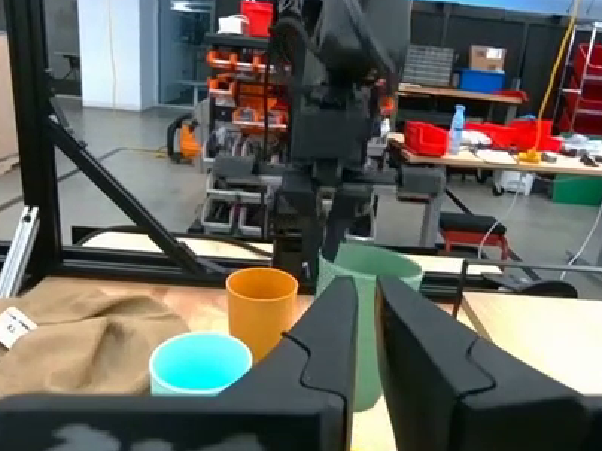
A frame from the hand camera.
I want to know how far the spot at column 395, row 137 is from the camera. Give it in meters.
approx. 2.506 meters
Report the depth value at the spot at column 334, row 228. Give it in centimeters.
approx. 38.9 centimeters
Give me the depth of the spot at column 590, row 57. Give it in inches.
approx. 159.1 inches
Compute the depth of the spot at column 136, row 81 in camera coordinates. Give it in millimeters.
approx. 5300 millimeters
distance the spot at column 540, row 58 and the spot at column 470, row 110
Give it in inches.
approx. 35.4 inches
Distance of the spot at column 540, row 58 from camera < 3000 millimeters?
no
